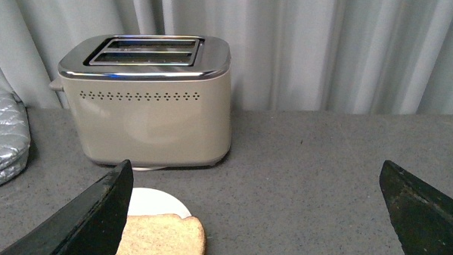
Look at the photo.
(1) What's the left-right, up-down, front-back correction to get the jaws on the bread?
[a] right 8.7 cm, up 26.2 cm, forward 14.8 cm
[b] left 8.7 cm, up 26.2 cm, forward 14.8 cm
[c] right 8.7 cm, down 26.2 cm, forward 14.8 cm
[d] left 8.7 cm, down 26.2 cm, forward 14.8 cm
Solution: d
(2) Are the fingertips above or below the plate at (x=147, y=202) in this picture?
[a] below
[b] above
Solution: b
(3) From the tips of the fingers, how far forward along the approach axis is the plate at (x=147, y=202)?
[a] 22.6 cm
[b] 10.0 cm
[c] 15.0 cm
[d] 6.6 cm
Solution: a
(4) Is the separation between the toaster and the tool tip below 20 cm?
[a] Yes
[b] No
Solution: b
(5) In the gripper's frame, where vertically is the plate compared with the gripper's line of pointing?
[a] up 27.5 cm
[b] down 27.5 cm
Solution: b
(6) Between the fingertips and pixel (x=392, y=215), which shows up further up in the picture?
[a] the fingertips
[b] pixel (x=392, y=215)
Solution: a
